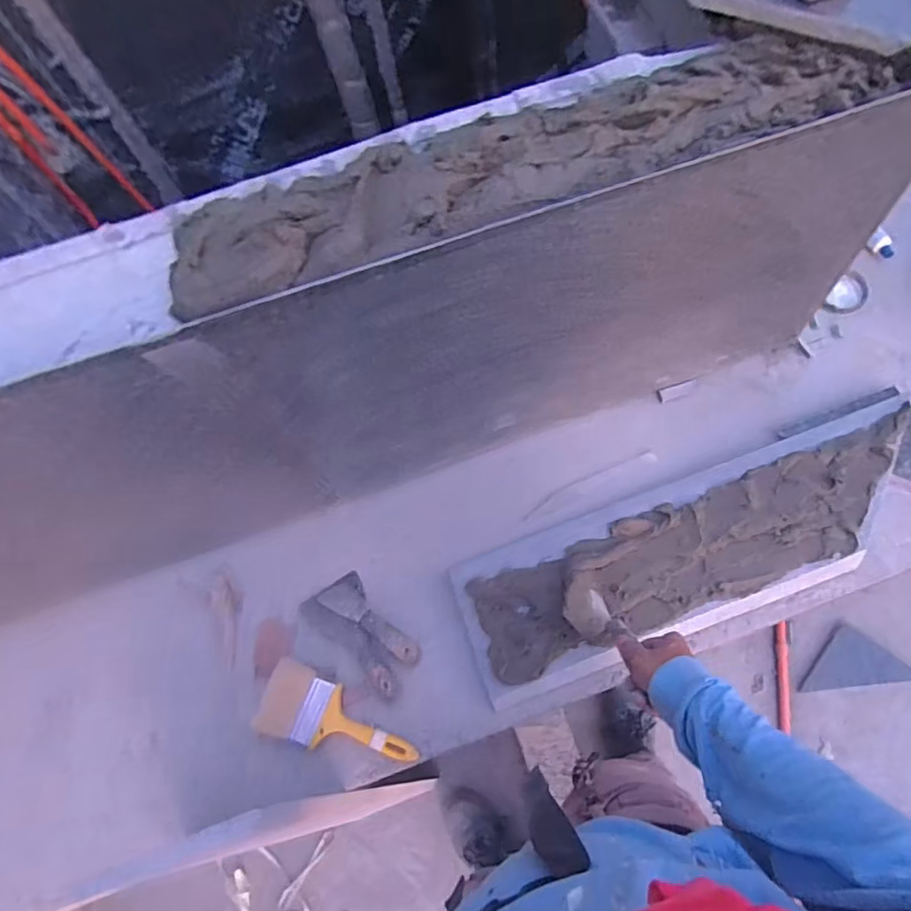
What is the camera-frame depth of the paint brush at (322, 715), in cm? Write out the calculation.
Edges: (259, 704), (420, 755)
Real size across the line of sight ≈ 23.5 cm
Apparent size = √((420 − 259)² + (755 − 704)²) = 169 px
Focal length ≈ 550 px
Distance from the camera = focal length × real size ÷ apparent size = 550 × 23.5 ÷ 169 = 76.5 cm
